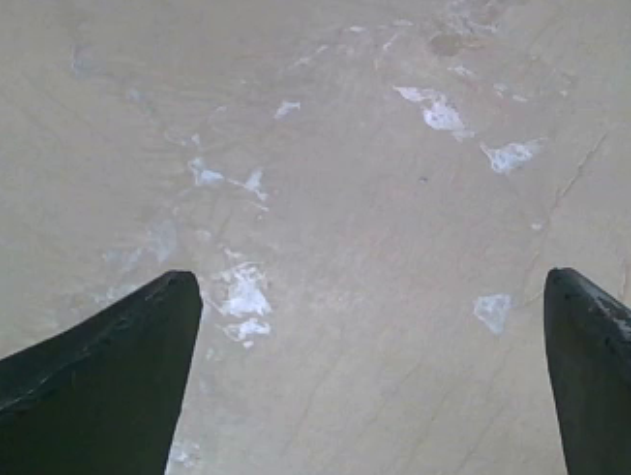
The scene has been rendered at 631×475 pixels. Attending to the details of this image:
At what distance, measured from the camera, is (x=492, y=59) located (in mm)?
342

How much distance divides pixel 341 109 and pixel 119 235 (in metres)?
0.118

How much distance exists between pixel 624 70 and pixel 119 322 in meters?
0.287

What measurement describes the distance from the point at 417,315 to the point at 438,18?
0.140 meters

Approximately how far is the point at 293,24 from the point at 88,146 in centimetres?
11.4

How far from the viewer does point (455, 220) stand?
1.096 feet

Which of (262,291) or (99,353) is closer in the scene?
(99,353)

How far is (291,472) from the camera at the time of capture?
1.090 ft

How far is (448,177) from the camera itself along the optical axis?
0.338 meters

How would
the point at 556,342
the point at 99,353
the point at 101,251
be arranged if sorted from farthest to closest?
the point at 101,251 → the point at 556,342 → the point at 99,353

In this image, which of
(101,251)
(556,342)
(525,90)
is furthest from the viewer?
(101,251)

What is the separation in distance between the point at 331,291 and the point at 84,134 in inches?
5.62

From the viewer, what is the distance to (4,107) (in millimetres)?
383

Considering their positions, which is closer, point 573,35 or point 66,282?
point 573,35

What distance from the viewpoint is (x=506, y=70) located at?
0.340 meters

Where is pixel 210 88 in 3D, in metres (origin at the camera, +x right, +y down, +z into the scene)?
(-0.050, -0.072, 0.365)

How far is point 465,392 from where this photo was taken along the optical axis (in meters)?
0.323

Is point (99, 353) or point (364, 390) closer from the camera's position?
point (99, 353)

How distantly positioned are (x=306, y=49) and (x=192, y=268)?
0.379 ft

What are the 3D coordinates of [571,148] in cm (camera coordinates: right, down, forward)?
(11.6, -4.0, 32.9)

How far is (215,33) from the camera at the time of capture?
1.211 ft

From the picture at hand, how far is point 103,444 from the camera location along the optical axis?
10.6 cm

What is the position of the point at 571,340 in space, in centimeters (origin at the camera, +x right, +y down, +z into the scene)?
(4.2, 1.7, 12.1)
